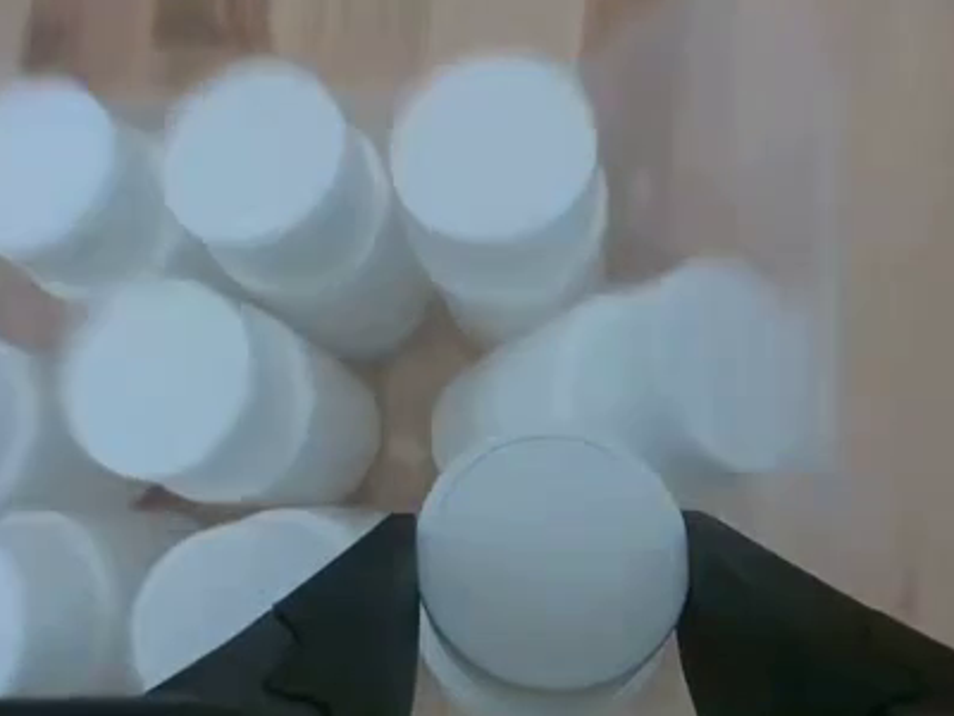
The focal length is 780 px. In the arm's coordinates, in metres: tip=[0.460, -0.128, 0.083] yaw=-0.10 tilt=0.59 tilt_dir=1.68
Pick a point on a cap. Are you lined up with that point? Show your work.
Cap: pixel (437, 602)
Where the gripper would land: (545, 543)
Offset right in the picture ~ -0.012 m
Offset up in the picture ~ -0.008 m
Picture right, in the arm's axes = (cos(yaw), sin(yaw)) = (cos(-0.10), sin(-0.10)) = (0.995, -0.100)
Picture up, in the arm's axes = (-sin(yaw), cos(yaw)) = (0.100, 0.995)
Move = offset right * picture right + offset up * picture up = -0.012 * (0.995, -0.100) + (-0.008) * (0.100, 0.995) = (-0.013, -0.007) m
Goal = tip + move = (0.460, -0.128) + (-0.013, -0.007) = (0.447, -0.135) m
Length of the move = sqrt((-0.013)**2 + (-0.007)**2) = 0.015 m
Lined up (within 0.02 m)? 0.015 < 0.02, so yes
